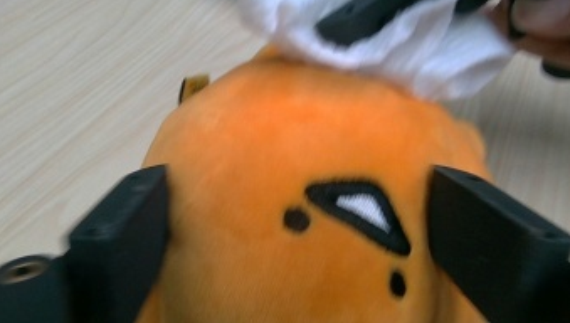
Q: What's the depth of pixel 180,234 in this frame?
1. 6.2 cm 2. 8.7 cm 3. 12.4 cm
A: 2. 8.7 cm
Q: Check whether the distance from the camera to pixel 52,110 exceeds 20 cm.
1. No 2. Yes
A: 2. Yes
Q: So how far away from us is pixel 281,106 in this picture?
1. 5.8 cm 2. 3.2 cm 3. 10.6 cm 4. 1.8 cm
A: 3. 10.6 cm
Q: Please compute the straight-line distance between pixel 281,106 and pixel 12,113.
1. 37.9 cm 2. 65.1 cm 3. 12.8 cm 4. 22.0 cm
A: 4. 22.0 cm
